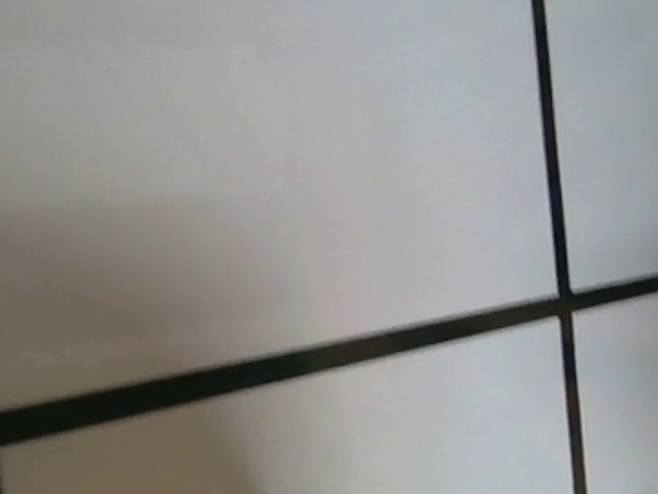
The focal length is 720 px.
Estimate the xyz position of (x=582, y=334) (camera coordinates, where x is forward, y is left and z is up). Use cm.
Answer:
(13.4, -4.6, -1.6)

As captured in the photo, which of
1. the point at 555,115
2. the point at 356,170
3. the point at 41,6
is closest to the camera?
the point at 41,6

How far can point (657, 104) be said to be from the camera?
15.3 centimetres

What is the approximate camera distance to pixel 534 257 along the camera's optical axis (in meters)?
0.127

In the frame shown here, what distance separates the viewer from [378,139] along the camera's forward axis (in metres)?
0.108

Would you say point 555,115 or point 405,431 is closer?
point 405,431

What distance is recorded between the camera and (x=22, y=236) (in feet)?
0.251

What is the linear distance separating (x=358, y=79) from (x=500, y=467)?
0.067 metres

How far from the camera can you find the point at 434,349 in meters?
0.112

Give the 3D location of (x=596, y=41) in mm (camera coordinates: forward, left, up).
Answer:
(141, -49, 38)

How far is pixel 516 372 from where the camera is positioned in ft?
0.403

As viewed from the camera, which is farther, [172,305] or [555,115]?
[555,115]

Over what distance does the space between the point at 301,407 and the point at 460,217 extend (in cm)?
4.1

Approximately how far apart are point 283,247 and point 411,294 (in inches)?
0.93

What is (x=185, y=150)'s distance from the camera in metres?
0.089

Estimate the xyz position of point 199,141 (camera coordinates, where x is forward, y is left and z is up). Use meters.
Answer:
(0.090, 0.016, 0.013)

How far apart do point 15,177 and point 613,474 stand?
0.119m

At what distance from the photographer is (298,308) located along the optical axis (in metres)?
0.097

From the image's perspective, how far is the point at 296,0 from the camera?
101 mm

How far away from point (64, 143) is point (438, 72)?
0.061 m

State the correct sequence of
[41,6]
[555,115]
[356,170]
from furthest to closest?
[555,115] > [356,170] > [41,6]

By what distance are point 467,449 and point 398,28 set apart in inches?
2.60

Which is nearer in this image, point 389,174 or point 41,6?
point 41,6
